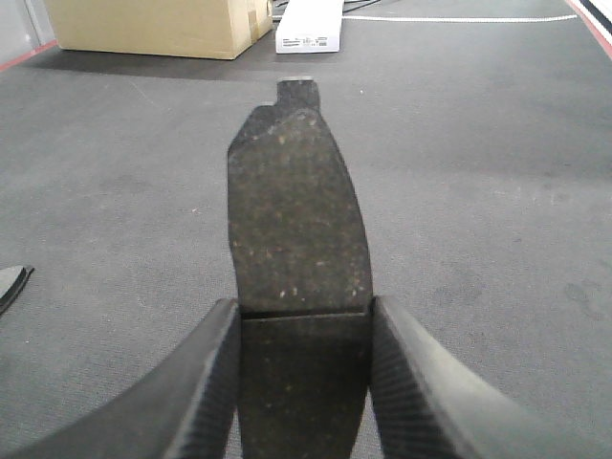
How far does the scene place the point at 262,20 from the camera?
114.0cm

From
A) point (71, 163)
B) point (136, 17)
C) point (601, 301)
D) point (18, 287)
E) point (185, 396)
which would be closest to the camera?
point (185, 396)

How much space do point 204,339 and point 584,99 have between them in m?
0.865

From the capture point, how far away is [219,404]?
0.095 metres

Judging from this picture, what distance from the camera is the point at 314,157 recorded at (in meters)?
0.120

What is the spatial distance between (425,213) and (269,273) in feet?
1.512

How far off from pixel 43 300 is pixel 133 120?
0.419 m

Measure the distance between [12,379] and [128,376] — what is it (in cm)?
9.9

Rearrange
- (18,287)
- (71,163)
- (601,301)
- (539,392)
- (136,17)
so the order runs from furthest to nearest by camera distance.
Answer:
(136,17) → (71,163) → (18,287) → (601,301) → (539,392)

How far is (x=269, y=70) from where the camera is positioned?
3.185 ft

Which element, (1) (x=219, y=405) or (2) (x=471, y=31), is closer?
(1) (x=219, y=405)

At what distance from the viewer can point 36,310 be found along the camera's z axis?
0.461 meters

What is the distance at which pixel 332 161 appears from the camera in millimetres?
120

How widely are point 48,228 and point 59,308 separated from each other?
0.147 m

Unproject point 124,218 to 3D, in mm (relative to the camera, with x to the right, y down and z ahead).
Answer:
(-218, 5, 575)

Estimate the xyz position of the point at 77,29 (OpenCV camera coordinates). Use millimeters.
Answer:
(-519, -425, 1088)

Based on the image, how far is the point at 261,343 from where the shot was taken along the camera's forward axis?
11.8cm

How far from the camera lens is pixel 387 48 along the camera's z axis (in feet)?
3.441

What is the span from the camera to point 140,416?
73 mm

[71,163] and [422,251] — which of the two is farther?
[71,163]

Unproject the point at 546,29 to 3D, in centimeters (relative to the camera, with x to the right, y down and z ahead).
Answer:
(55.6, -42.8, 109.4)

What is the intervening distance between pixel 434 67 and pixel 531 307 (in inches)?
25.01
